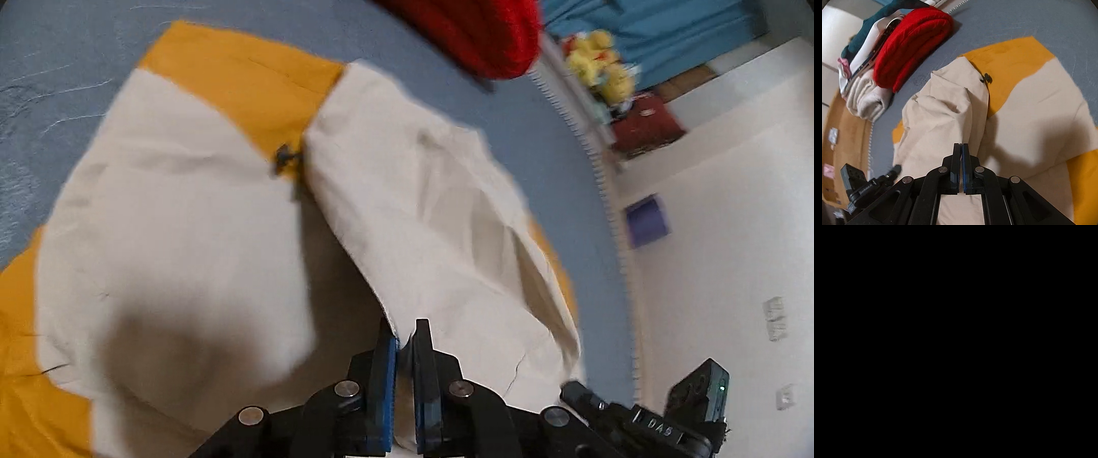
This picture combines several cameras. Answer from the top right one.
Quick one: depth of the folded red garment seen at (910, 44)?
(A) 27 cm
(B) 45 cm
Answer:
(B) 45 cm
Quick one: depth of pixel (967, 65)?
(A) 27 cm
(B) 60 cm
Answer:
(A) 27 cm
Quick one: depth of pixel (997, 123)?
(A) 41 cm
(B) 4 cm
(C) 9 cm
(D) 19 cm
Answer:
(D) 19 cm
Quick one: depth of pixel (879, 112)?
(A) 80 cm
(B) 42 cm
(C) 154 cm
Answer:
(A) 80 cm
